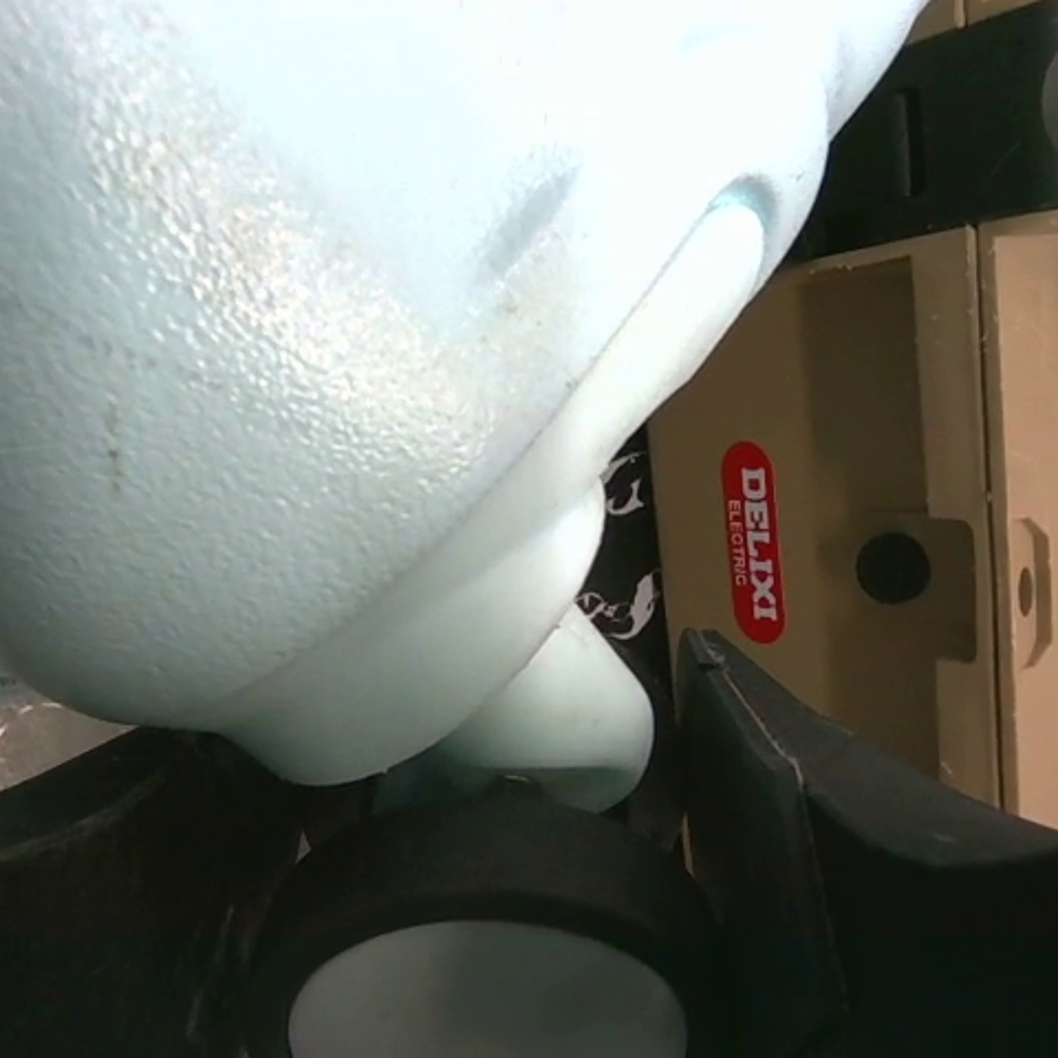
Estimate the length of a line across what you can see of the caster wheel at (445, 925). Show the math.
Real size ≈ 4.7 cm
Opposite edges: (261, 925), (713, 925)
Size in pixels = 713 - 261 = 452 px
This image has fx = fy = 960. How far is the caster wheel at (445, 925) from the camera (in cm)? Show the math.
Depth = focal length · real size / size in pixels = 960 · 4.7 / 452 = 10.0 cm
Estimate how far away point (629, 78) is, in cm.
8.0
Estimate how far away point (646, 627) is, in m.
0.428
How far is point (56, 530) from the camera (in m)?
0.071
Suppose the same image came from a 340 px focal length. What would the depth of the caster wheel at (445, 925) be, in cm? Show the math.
Depth = focal length · real size / size in pixels = 340 · 4.7 / 452 = 3.5 cm
